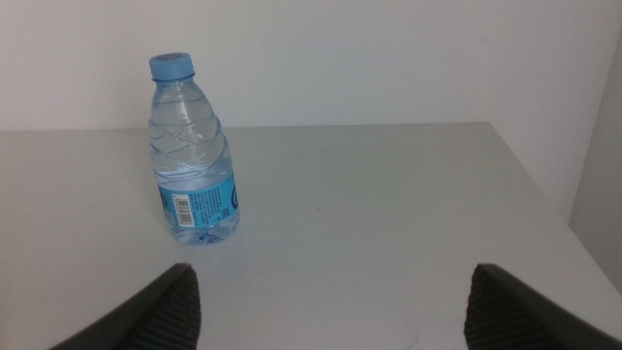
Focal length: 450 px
Prompt: Find the distance between pixel (x=89, y=28) and the camera. Give it in cm.
Response: approx. 57.0 cm

Prompt: Find the distance between pixel (x=580, y=63) and the camera. Give it in cm.
Response: approx. 58.3 cm

Prompt: Find the distance between pixel (x=151, y=274) and the camera. Give it in cm.
Response: approx. 37.4 cm

Prompt: Find the distance between pixel (x=147, y=246) and the camera. Give it in cm.
Response: approx. 40.9 cm

Prompt: Find the distance between pixel (x=495, y=15) and the camera. Give it in cm.
Response: approx. 55.4 cm

